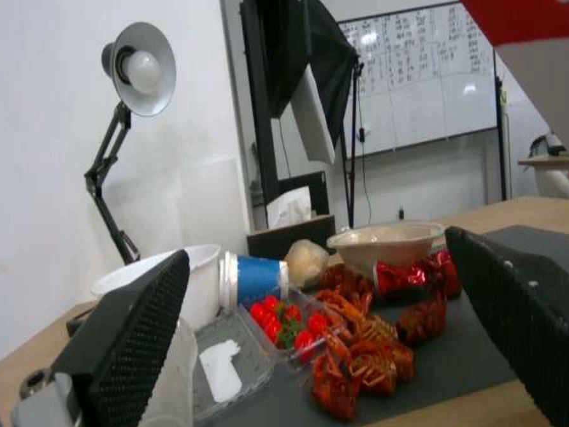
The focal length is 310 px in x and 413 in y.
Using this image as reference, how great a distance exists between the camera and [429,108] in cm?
275.5

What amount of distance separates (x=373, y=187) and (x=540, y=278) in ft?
10.28

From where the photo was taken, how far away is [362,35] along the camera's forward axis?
2658mm

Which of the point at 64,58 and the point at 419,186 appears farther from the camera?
the point at 419,186

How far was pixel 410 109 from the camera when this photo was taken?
2.74 m

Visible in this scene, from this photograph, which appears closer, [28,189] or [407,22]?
[28,189]

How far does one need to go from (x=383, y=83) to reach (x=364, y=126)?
1.068ft

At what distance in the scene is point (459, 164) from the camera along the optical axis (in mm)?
3172

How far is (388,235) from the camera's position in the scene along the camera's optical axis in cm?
62.6

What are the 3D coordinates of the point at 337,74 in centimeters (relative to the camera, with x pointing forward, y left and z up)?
(149.1, -25.4, 49.6)

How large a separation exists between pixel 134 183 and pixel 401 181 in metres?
2.78

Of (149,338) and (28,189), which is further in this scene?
(28,189)

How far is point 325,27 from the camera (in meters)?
1.47

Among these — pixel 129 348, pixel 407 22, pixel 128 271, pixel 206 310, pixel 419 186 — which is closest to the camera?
pixel 129 348

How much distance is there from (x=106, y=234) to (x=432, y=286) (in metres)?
0.82

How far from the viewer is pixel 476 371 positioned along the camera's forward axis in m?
0.31

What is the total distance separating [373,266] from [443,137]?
270.6cm

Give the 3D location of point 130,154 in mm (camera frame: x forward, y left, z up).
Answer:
(849, 419, 120)

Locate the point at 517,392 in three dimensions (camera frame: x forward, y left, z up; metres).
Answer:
(0.280, -0.217, -0.125)

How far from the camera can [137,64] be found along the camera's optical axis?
1.829 ft

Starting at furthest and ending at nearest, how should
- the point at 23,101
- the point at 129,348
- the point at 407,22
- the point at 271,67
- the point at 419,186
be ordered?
1. the point at 419,186
2. the point at 407,22
3. the point at 271,67
4. the point at 23,101
5. the point at 129,348

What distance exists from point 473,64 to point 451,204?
1037 millimetres

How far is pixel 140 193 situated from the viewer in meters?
0.85
